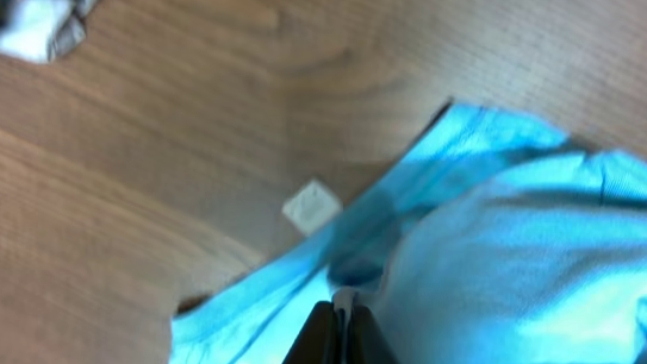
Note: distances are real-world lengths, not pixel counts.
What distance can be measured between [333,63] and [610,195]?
0.150 meters

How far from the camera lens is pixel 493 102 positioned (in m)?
0.185

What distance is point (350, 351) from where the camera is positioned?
0.074m

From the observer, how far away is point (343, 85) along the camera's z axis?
0.193m

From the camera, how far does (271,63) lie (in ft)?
0.639

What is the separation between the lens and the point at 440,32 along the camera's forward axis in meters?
0.180

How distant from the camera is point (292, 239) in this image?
0.220 metres

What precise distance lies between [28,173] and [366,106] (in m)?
0.197

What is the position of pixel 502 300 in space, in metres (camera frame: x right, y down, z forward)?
(0.085, 0.056, 0.178)

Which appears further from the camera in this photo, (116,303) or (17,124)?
(116,303)

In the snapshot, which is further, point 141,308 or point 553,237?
point 141,308

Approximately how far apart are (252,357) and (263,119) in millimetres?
144

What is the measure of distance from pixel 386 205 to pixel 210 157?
0.098 m

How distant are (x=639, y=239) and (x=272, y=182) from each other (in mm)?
183

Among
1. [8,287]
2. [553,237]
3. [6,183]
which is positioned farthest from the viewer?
[8,287]

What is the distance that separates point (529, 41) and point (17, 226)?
11.92 inches

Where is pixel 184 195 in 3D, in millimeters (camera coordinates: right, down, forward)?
(-78, 8, 221)

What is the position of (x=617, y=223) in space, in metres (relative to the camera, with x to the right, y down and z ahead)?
(0.140, 0.020, 0.175)

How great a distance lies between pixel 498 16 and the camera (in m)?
0.175

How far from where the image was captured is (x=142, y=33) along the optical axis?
199 mm

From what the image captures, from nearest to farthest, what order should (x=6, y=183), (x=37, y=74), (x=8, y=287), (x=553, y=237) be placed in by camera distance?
(x=553, y=237) → (x=37, y=74) → (x=6, y=183) → (x=8, y=287)

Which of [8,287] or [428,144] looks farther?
[8,287]

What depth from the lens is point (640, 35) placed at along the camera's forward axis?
0.168 m
